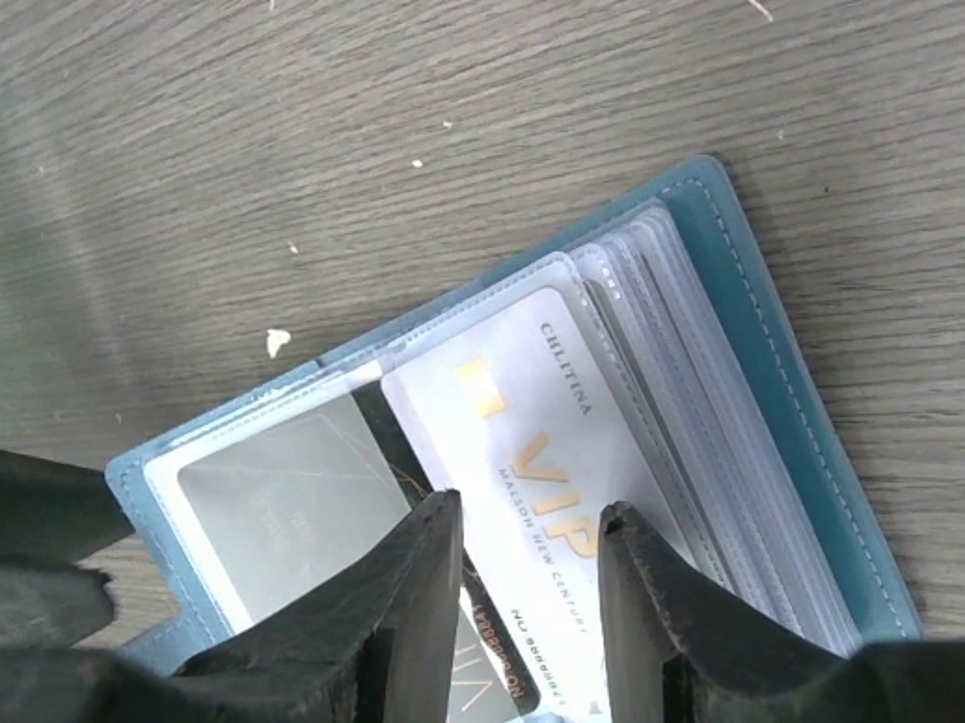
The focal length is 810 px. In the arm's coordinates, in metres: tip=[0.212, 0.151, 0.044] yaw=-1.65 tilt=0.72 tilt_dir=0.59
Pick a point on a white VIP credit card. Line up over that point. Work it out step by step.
White VIP credit card: at (537, 429)
Where the gripper would land: (553, 497)
Gap right in the picture ≈ -0.003 m
Gap up in the picture ≈ 0.014 m
Picture right, in the arm's axes = (cos(yaw), sin(yaw)) = (cos(-1.65), sin(-1.65)) = (-0.079, -0.997)
Picture up, in the arm's axes = (-sin(yaw), cos(yaw)) = (0.997, -0.079)
Move = gap right × picture right + gap up × picture up = -0.003 × (-0.079, -0.997) + 0.014 × (0.997, -0.079) = (0.014, 0.002) m
Target = tip + move = (0.212, 0.151) + (0.014, 0.002) = (0.226, 0.153) m
Length of the move = √(0.014² + 0.002²) = 0.014 m
Lined up already (within 0.02 m)? 0.014 < 0.02, so yes
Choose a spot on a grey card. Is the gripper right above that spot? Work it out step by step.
Grey card: at (276, 504)
Where the gripper would land: (553, 497)
Gap right in the picture ≈ -0.063 m
Gap up in the picture ≈ -0.010 m
Picture right, in the arm's axes = (cos(yaw), sin(yaw)) = (cos(-1.65), sin(-1.65)) = (-0.079, -0.997)
Picture up, in the arm's axes = (-sin(yaw), cos(yaw)) = (0.997, -0.079)
Move = gap right × picture right + gap up × picture up = -0.063 × (-0.079, -0.997) + (-0.010) × (0.997, -0.079) = (-0.005, 0.064) m
Target = tip + move = (0.212, 0.151) + (-0.005, 0.064) = (0.207, 0.215) m
Length of the move = √((-0.005)² + 0.064²) = 0.064 m
Lined up (within 0.02 m)? 0.064 ≥ 0.02, so no
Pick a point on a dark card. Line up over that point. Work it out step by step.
Dark card: at (494, 638)
Where the gripper would land: (553, 497)
Gap right in the picture ≈ -0.014 m
Gap up in the picture ≈ -0.036 m
Picture right, in the arm's axes = (cos(yaw), sin(yaw)) = (cos(-1.65), sin(-1.65)) = (-0.079, -0.997)
Picture up, in the arm's axes = (-sin(yaw), cos(yaw)) = (0.997, -0.079)
Move = gap right × picture right + gap up × picture up = -0.014 × (-0.079, -0.997) + (-0.036) × (0.997, -0.079) = (-0.035, 0.017) m
Target = tip + move = (0.212, 0.151) + (-0.035, 0.017) = (0.177, 0.168) m
Length of the move = √((-0.035)² + 0.017²) = 0.039 m
Lined up already (within 0.02 m)? 0.039 ≥ 0.02, so no
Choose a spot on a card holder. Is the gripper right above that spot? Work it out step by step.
Card holder: at (772, 321)
Where the gripper would land: (553, 497)
Gap right in the picture ≈ 0.034 m
Gap up in the picture ≈ 0.035 m
Picture right, in the arm's axes = (cos(yaw), sin(yaw)) = (cos(-1.65), sin(-1.65)) = (-0.079, -0.997)
Picture up, in the arm's axes = (-sin(yaw), cos(yaw)) = (0.997, -0.079)
Move = gap right × picture right + gap up × picture up = 0.034 × (-0.079, -0.997) + 0.035 × (0.997, -0.079) = (0.032, -0.037) m
Target = tip + move = (0.212, 0.151) + (0.032, -0.037) = (0.244, 0.114) m
Length of the move = √(0.032² + (-0.037)²) = 0.049 m
Lined up (within 0.02 m)? 0.049 ≥ 0.02, so no
